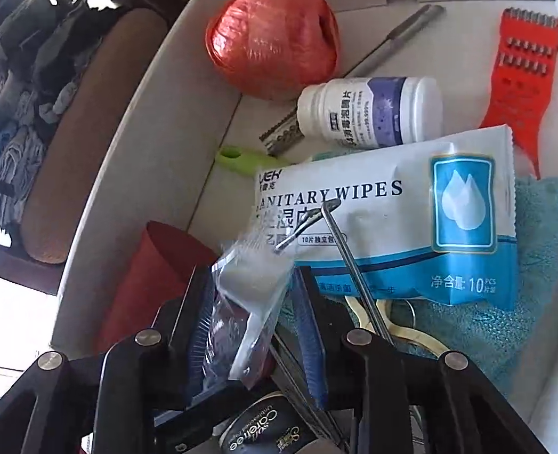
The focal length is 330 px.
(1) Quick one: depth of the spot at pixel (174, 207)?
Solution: 0.270 m
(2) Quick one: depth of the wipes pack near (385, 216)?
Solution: 0.149 m
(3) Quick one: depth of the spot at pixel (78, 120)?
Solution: 0.648 m
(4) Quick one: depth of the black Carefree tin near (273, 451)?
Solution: 0.134 m
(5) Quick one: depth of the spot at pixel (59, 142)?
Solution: 0.651 m
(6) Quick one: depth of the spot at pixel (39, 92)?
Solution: 0.676 m
